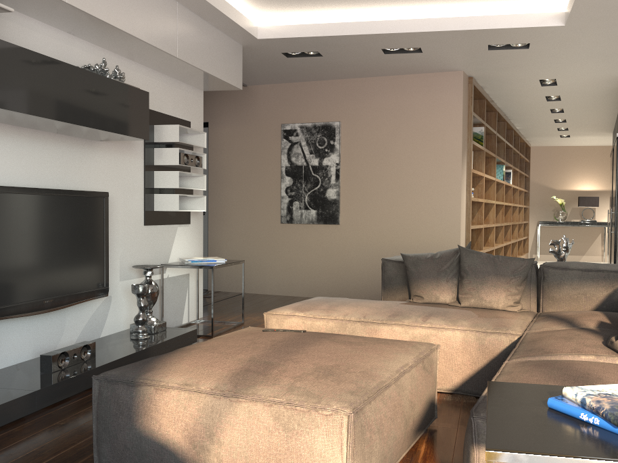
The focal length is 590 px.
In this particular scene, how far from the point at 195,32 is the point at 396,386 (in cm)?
346

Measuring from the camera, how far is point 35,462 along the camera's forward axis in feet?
8.10

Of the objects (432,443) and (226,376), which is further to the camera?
(432,443)

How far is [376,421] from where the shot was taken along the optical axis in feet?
6.53

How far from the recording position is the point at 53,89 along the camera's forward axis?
3282 mm

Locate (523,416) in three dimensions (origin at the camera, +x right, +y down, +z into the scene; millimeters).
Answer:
(457, 395, 1226)

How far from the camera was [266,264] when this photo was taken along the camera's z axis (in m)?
7.23

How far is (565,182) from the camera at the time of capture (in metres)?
12.3

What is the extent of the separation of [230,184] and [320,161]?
1.26 meters

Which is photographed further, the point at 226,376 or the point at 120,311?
the point at 120,311

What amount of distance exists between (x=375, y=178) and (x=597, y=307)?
3.49m

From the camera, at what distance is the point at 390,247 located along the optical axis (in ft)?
21.4

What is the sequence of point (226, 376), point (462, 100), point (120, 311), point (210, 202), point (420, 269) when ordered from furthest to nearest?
point (210, 202), point (462, 100), point (120, 311), point (420, 269), point (226, 376)

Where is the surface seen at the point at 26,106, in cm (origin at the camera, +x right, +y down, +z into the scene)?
(-137, -61, 311)

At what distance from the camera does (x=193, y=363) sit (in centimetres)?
231

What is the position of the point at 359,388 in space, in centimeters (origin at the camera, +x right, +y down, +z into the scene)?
(17, 54, 203)

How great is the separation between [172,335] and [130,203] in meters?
1.04

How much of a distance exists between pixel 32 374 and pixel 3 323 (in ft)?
1.16

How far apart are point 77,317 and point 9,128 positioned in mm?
1265

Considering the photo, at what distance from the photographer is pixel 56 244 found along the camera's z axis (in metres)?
3.68

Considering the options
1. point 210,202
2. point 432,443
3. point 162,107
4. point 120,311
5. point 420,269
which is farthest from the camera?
point 210,202

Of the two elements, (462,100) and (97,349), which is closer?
(97,349)

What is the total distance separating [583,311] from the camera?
326cm
